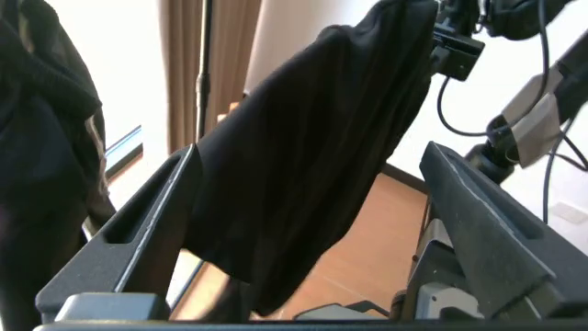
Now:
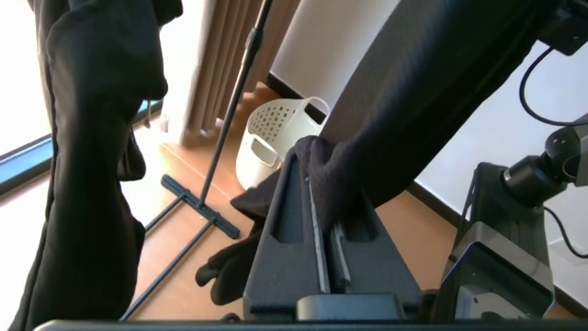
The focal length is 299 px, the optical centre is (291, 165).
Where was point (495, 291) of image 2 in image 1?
[456, 286]
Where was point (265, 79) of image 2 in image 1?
[242, 98]
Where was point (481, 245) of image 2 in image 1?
[439, 242]
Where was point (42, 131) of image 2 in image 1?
hidden
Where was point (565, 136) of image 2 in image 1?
[500, 126]
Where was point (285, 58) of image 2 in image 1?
[256, 75]
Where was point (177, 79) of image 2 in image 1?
[151, 121]
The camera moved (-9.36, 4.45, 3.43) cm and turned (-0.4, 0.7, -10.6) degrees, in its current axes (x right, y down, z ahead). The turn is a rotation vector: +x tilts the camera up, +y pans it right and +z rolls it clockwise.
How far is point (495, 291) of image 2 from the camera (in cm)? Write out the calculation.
In image 1: (456, 286)
Lens distortion: small
With the camera's turn undone = (456, 286) rotated by (0.4, -0.7, 10.6) degrees = (426, 311)
Disparity in x = 426 - 495 = -69 px
Pixels from centre = 426 - 291 = 135 px
Depth = (focal length * move right - pixels from centre * move ahead) / disparity = (299 * (-9.36) - 135 * 3.43) / (-69) = (-2798.64 - 463.05) / (-69) = -3261.69 / (-69) = 47.3 cm
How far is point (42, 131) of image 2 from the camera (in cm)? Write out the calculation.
In image 1: hidden, so can't triangulate
Depth by eye ~ 114.6 cm
